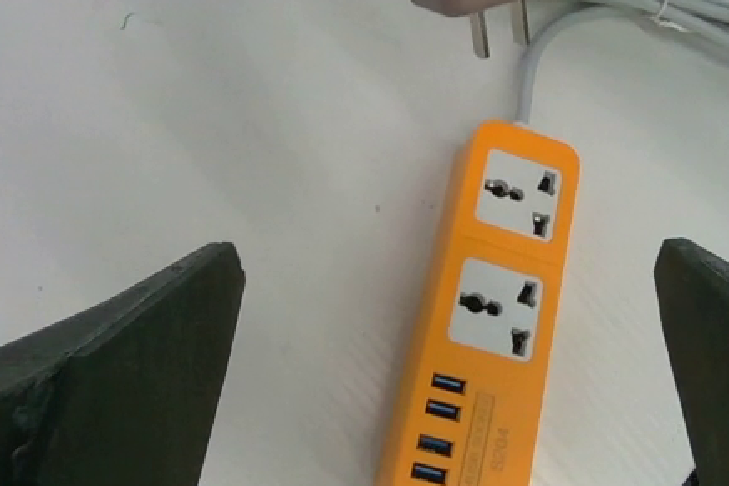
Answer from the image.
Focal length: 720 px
If a horizontal line sweeps up the photo from its bottom edge, which would it touch first, the free white outlet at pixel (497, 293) or the orange socket strip?
the orange socket strip

If you crop this photo from the top edge downward, is the free white outlet the last of the two to be cut away, compared with the orange socket strip?
no

To make the centring error on the free white outlet worse, should the camera be rotated right or left?
left

